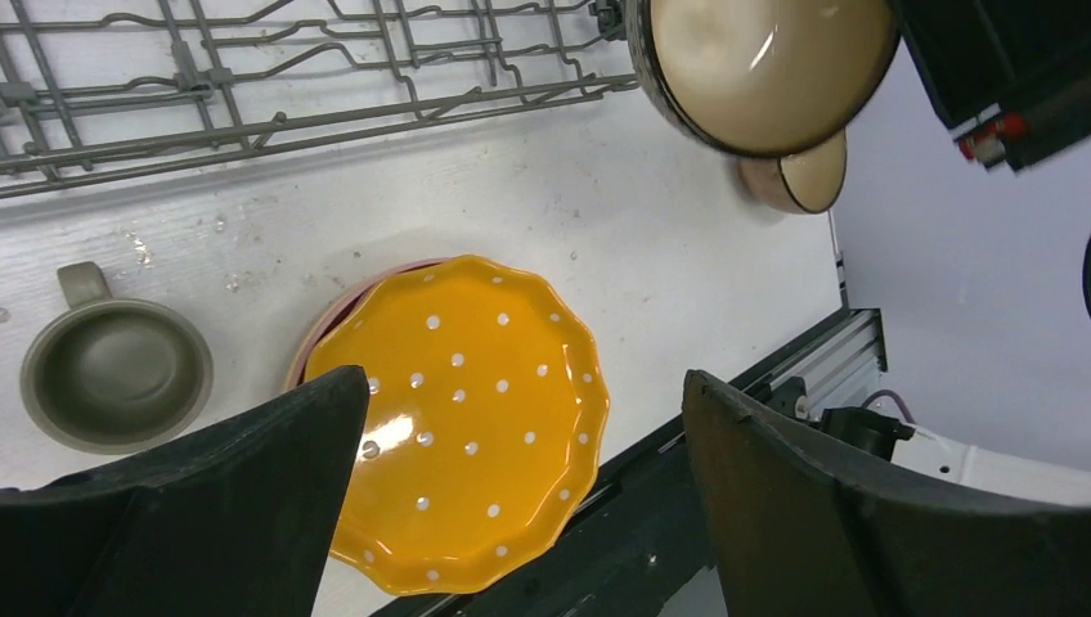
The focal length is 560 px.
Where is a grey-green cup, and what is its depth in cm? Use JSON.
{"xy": [115, 379], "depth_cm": 27.0}
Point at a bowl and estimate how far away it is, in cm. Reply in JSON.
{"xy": [759, 70], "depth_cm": 23.5}
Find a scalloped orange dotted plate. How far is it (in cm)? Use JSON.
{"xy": [467, 341], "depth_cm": 33.6}
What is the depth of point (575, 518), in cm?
46.0
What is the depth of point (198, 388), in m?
0.26
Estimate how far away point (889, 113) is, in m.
0.65
